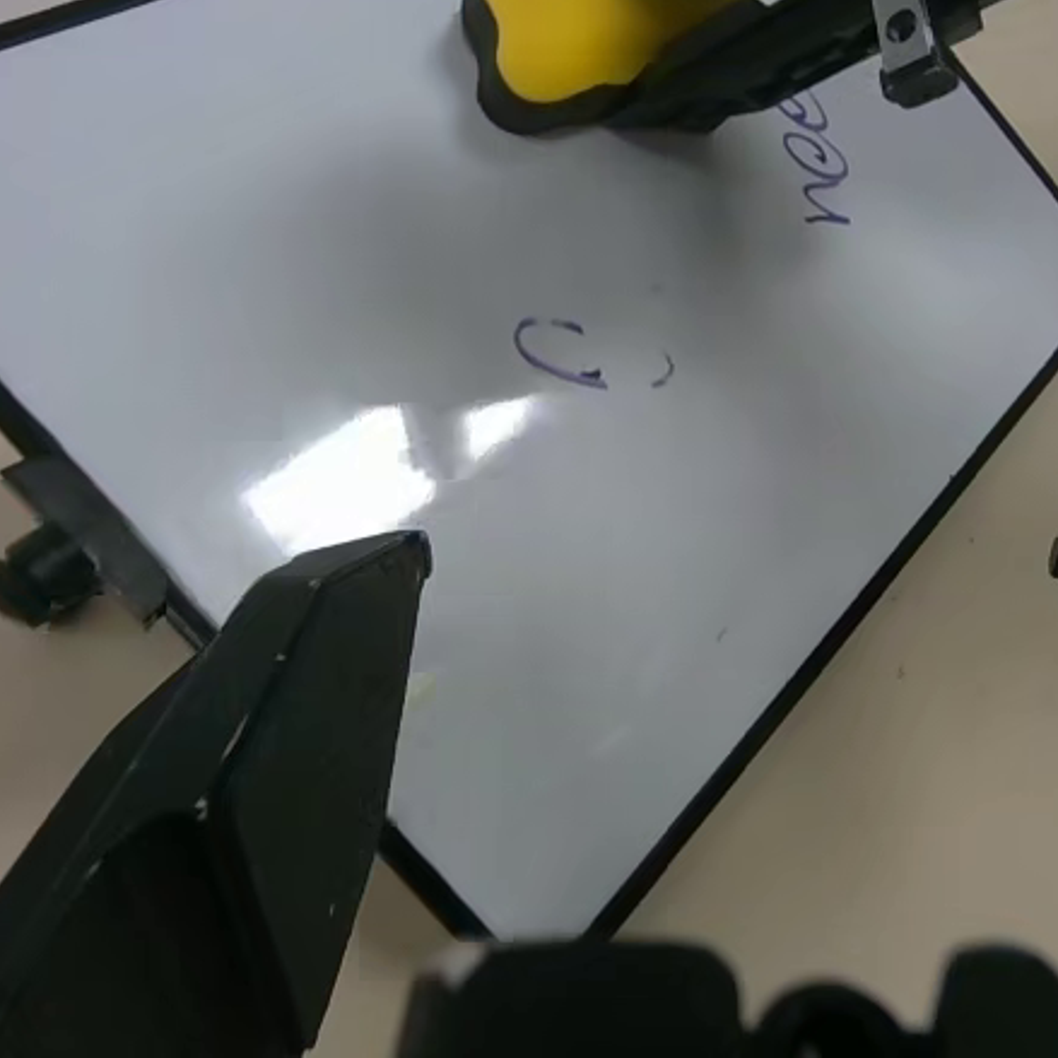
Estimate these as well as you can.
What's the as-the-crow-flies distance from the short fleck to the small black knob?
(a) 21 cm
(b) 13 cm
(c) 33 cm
(b) 13 cm
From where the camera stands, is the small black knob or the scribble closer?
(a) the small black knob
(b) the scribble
(a) the small black knob
